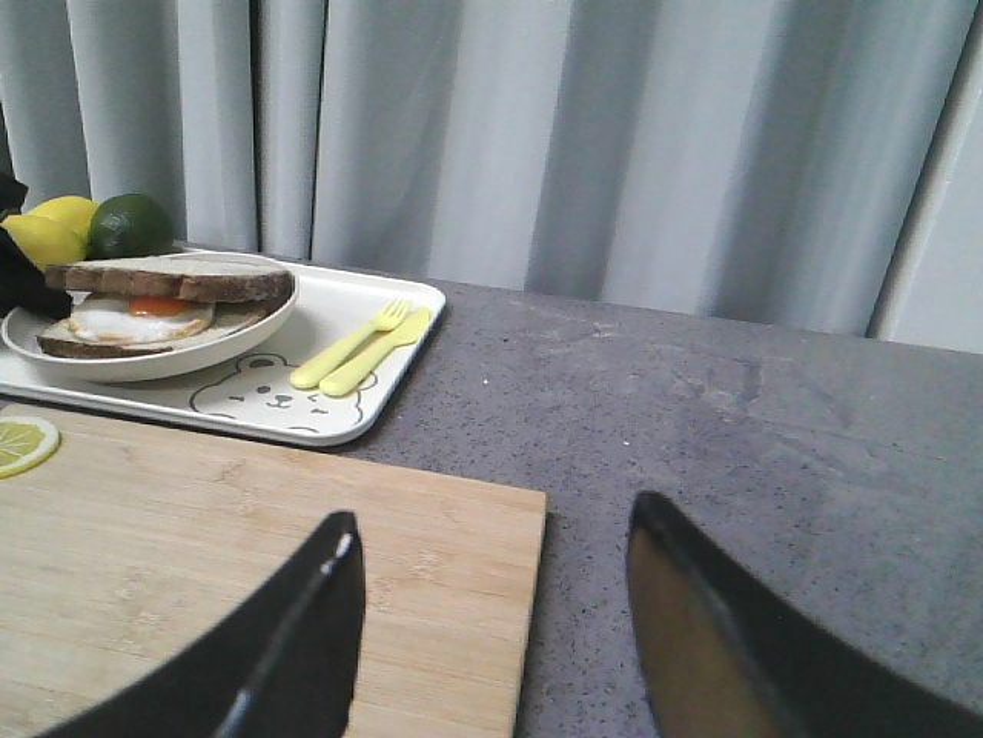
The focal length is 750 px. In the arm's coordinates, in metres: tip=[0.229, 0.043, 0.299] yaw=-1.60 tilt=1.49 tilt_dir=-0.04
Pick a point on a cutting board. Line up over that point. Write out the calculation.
Cutting board: at (145, 529)
Going straight down, the gripper lands: below the picture
Offset right in the picture ≈ -0.163 m
Offset up in the picture ≈ 0.206 m
Picture right, in the arm's axes = (cos(yaw), sin(yaw)) = (cos(-1.60), sin(-1.60)) = (-0.029, -1.000)
Picture up, in the arm's axes = (-sin(yaw), cos(yaw)) = (1.000, -0.029)
Move = offset right · picture right + offset up · picture up = -0.163 · (-0.029, -1.000) + 0.206 · (1.000, -0.029) = (0.211, 0.157) m
Target = tip + move = (0.229, 0.043) + (0.211, 0.157) = (0.440, 0.200) m
Distance to move = √(0.211² + 0.157²) = 0.263 m
Lined up before the move (within 0.02 m)? 0.263 ≥ 0.02, so no
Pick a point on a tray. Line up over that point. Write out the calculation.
Tray: at (243, 395)
Going straight down, the gripper lands: below the picture
Offset right in the picture ≈ -0.161 m
Offset up in the picture ≈ 0.359 m
Picture right, in the arm's axes = (cos(yaw), sin(yaw)) = (cos(-1.60), sin(-1.60)) = (-0.029, -1.000)
Picture up, in the arm's axes = (-sin(yaw), cos(yaw)) = (1.000, -0.029)
Move = offset right · picture right + offset up · picture up = -0.161 · (-0.029, -1.000) + 0.359 · (1.000, -0.029) = (0.364, 0.151) m
Target = tip + move = (0.229, 0.043) + (0.364, 0.151) = (0.593, 0.194) m
Distance to move = √(0.364² + 0.151²) = 0.394 m
Lined up before the move (within 0.02 m)? 0.394 ≥ 0.02, so no
